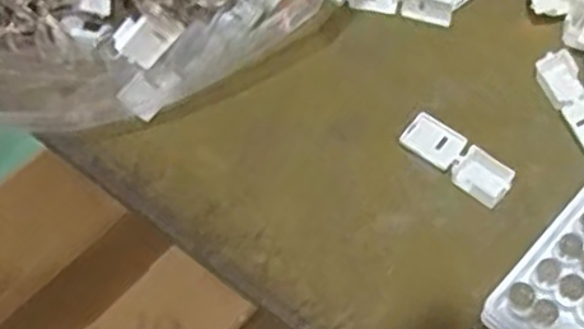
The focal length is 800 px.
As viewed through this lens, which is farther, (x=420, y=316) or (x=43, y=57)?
(x=43, y=57)

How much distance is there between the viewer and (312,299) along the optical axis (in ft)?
1.151

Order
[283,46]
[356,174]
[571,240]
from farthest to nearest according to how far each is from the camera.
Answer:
[283,46] > [356,174] > [571,240]

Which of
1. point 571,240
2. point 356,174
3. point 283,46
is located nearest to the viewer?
point 571,240

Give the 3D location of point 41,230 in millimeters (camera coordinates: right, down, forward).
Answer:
(-262, 71, 906)

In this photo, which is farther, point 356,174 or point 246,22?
point 246,22

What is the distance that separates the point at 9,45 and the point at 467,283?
24.7cm

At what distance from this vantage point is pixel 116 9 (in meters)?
0.398

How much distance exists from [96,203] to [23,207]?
0.076 meters

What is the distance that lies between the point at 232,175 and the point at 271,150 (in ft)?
0.072

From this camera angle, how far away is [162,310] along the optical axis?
1.110m

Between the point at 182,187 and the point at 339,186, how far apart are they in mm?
72

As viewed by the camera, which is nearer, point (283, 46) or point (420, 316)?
point (420, 316)

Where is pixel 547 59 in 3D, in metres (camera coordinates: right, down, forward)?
(0.127, -0.053, 0.387)

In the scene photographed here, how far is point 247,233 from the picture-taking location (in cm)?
36.8

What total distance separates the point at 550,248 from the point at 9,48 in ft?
0.897

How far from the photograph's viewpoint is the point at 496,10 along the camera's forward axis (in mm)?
413

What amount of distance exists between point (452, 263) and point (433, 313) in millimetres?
24

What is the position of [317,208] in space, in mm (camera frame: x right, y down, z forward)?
(12, 20, 370)

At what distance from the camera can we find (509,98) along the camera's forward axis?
391 millimetres

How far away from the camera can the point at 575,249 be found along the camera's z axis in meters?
0.329

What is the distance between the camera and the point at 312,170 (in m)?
0.380

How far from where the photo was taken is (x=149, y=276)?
1.096 meters
